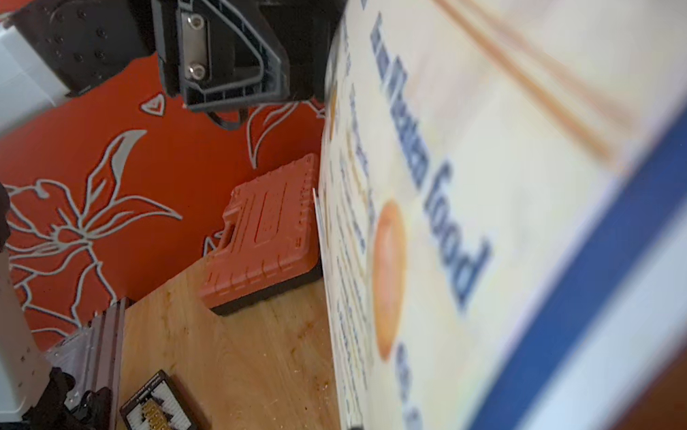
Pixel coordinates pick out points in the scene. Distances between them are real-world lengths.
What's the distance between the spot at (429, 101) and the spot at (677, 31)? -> approx. 3.5 cm
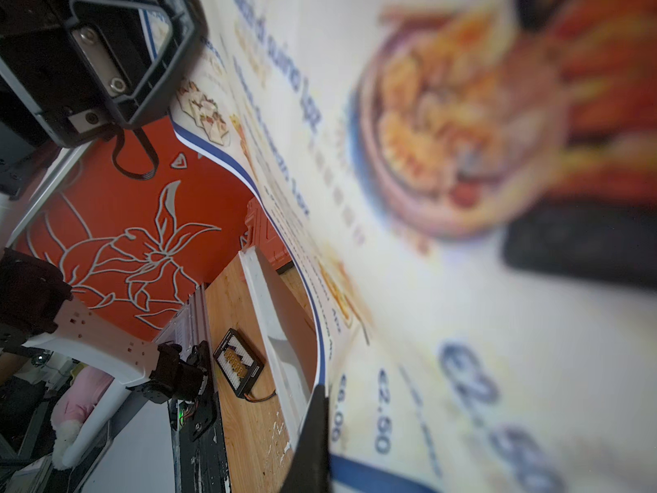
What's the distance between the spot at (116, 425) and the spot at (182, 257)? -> approx. 45.2 cm
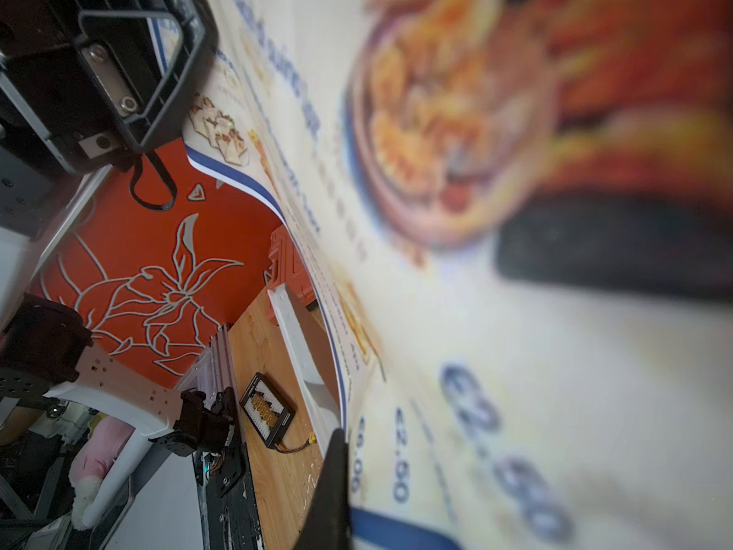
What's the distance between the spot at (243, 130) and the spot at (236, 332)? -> approx. 74.8 cm
